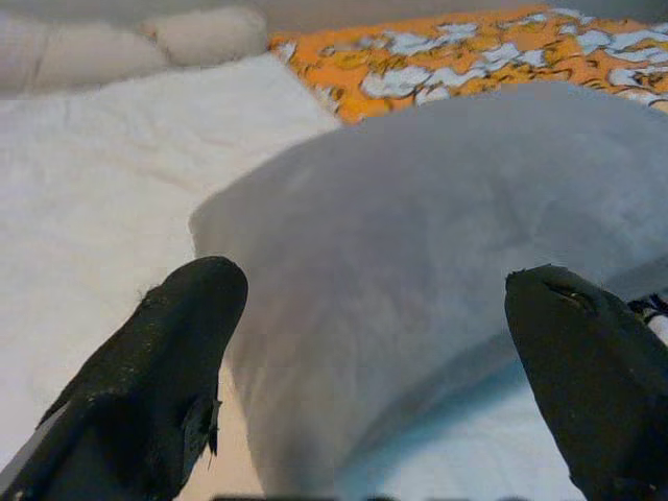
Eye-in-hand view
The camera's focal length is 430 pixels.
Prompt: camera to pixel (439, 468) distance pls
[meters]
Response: roughly 0.250 m

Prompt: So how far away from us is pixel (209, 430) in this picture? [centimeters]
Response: roughly 8.1 cm

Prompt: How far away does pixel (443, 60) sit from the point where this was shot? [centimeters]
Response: roughly 84.4 cm

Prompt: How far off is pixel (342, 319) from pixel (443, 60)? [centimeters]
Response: roughly 79.9 cm

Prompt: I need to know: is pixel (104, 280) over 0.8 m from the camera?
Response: no

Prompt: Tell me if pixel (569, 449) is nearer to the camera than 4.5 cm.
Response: no

